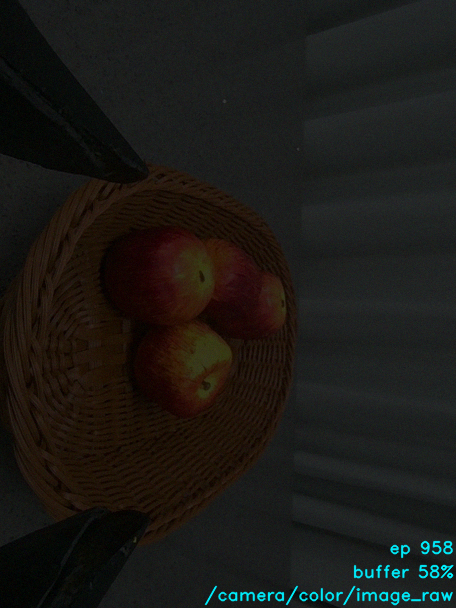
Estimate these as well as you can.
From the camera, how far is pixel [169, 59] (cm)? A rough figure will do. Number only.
34

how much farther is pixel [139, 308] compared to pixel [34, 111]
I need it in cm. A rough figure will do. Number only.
18

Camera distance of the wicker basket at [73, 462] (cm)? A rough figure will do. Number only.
24

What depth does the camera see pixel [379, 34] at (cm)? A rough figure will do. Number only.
61

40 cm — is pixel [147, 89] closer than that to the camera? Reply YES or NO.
YES.

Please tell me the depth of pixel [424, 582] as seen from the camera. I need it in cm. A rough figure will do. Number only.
57

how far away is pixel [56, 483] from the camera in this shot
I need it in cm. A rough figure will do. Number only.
17

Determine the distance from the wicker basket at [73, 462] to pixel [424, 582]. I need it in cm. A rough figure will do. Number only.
59

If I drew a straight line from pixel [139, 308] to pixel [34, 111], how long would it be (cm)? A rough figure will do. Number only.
18

